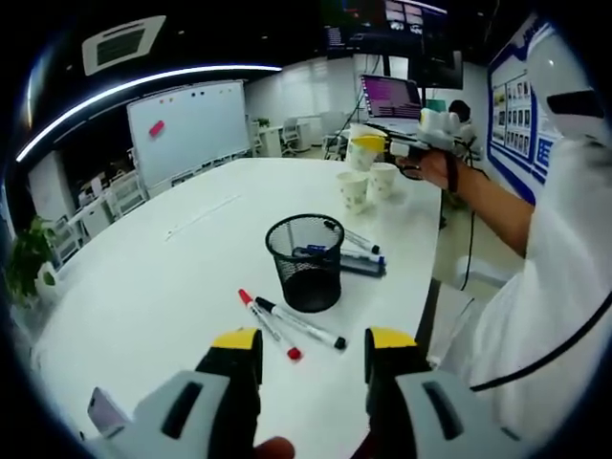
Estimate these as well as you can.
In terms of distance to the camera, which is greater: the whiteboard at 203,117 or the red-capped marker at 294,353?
the whiteboard
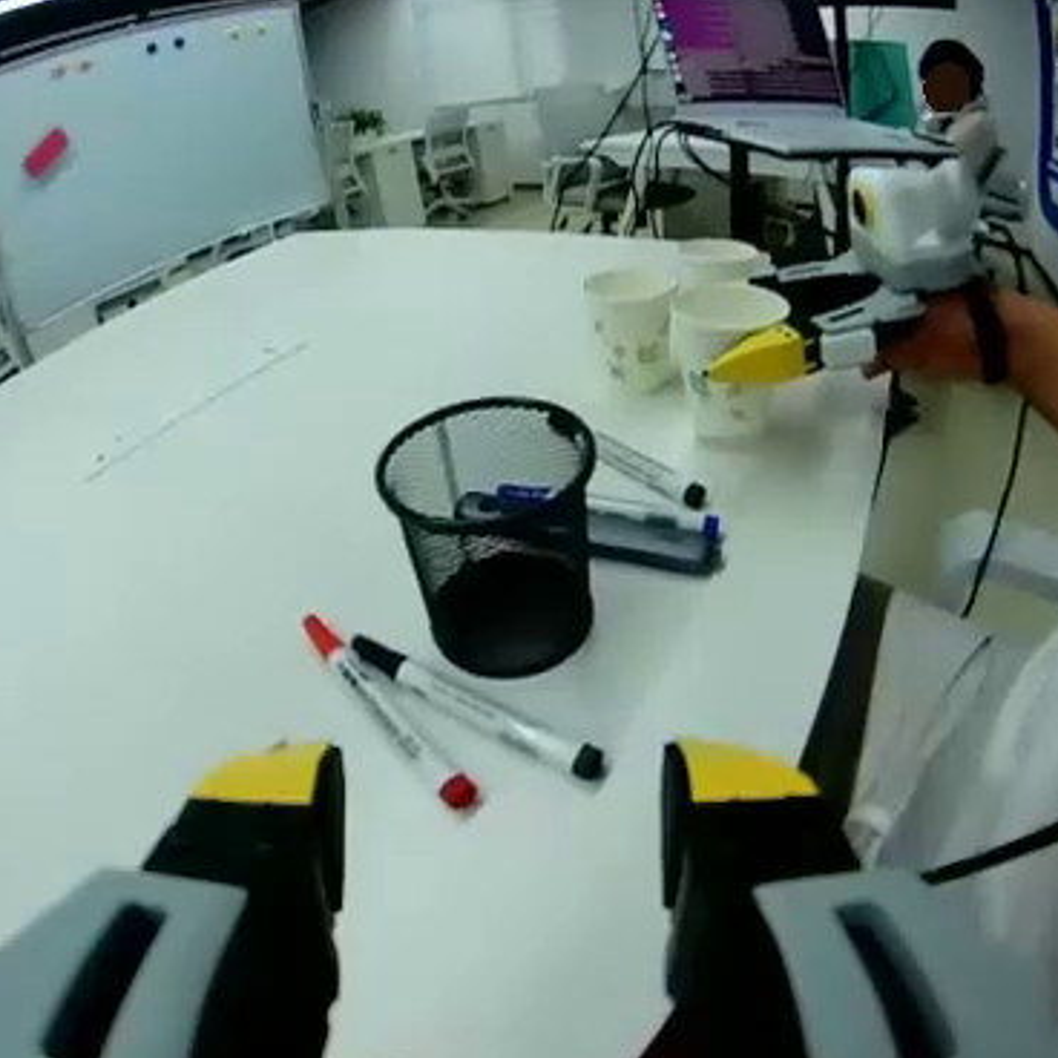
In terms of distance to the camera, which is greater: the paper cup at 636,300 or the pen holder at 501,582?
the paper cup
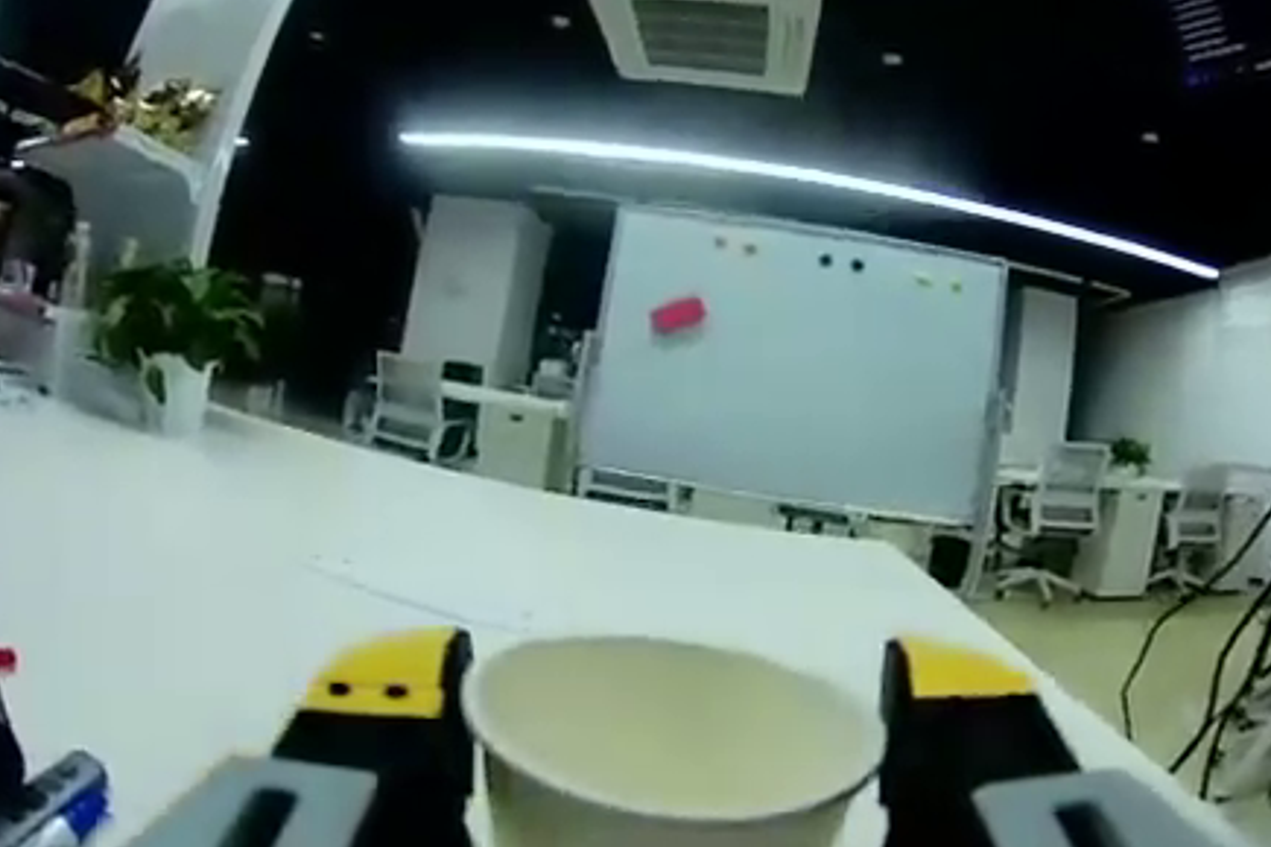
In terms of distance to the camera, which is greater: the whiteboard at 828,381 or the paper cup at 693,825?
the whiteboard
